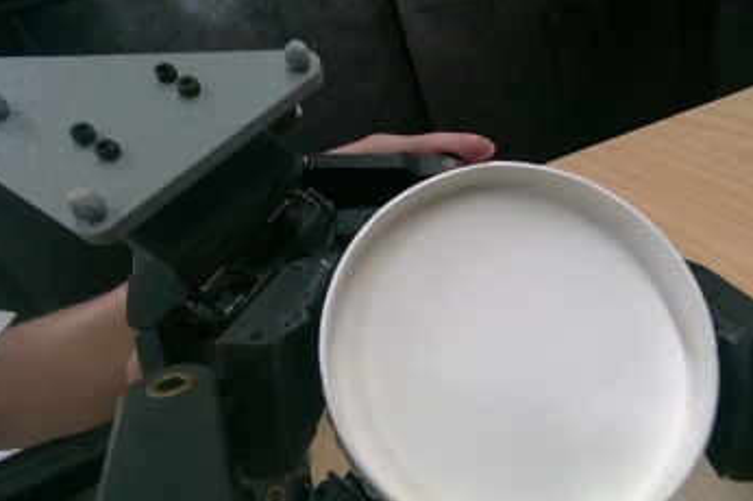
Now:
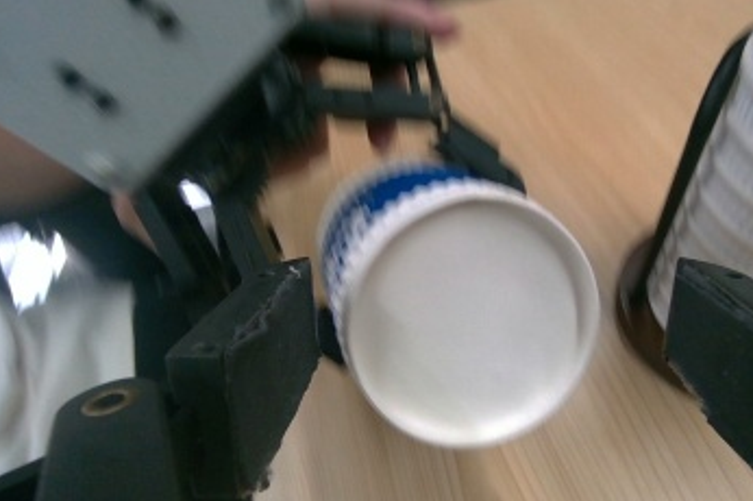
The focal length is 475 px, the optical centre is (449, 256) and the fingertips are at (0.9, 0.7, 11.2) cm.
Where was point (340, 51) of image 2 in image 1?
[373, 180]
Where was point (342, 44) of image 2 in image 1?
[374, 167]
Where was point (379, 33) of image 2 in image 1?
[410, 158]
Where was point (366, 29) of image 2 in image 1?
[397, 156]
